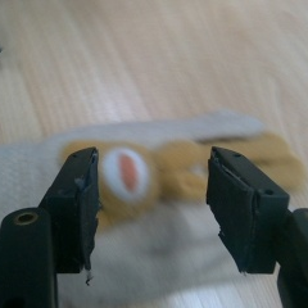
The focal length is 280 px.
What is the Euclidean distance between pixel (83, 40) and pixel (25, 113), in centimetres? 8 centimetres
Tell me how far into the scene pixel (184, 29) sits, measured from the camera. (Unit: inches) 9 inches
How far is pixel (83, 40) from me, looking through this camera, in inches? 9 inches
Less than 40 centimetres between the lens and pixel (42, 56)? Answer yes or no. Yes
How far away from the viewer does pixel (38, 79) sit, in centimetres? 20 centimetres
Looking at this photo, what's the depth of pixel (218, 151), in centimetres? 10 centimetres
